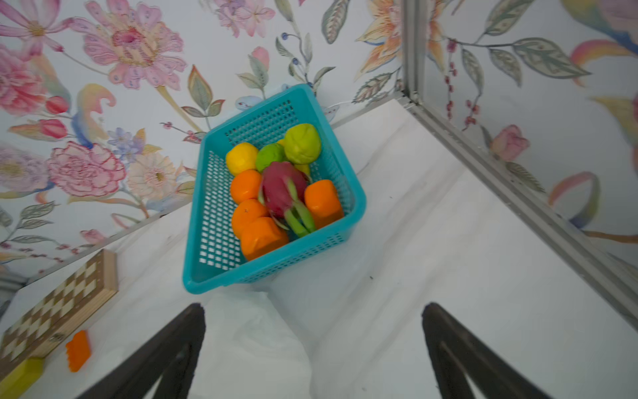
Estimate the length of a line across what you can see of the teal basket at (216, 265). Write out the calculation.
Actual size ≈ 26.1 cm
Opposite edges: (189, 227), (343, 152)
Apparent size = √((343 − 189)² + (227 − 152)²) = 171 px
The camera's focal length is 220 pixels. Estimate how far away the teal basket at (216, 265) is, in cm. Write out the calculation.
Depth = focal length × actual size ÷ apparent size = 220 × 26.1 ÷ 171 = 33.6 cm
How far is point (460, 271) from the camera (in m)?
0.284
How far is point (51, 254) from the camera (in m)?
0.625
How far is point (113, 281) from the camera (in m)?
0.485
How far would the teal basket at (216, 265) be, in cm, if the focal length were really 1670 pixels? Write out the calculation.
Depth = focal length × actual size ÷ apparent size = 1670 × 26.1 ÷ 171 = 254.9 cm
